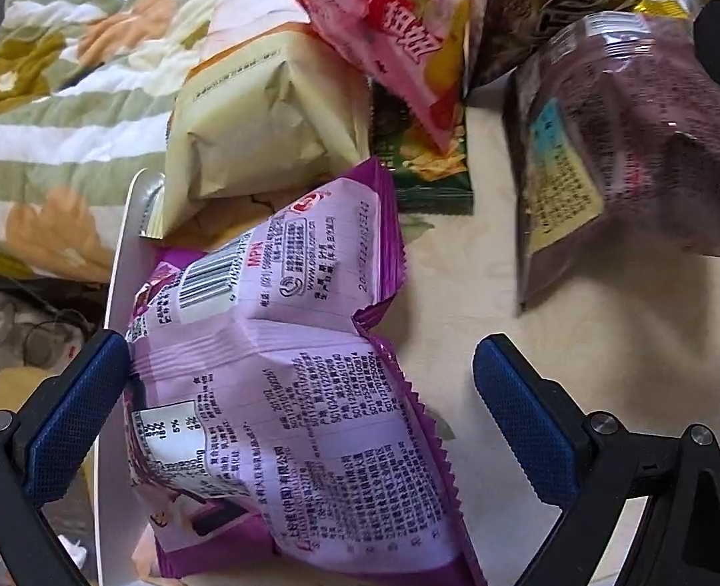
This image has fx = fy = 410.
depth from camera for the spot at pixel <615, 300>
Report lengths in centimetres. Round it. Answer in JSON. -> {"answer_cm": 16}
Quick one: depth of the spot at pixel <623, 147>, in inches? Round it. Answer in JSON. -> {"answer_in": 4}
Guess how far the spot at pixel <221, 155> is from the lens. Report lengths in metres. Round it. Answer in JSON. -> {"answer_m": 0.17}
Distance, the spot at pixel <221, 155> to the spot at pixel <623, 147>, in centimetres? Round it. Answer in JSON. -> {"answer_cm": 16}
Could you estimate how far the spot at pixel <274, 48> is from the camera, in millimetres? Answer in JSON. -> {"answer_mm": 158}
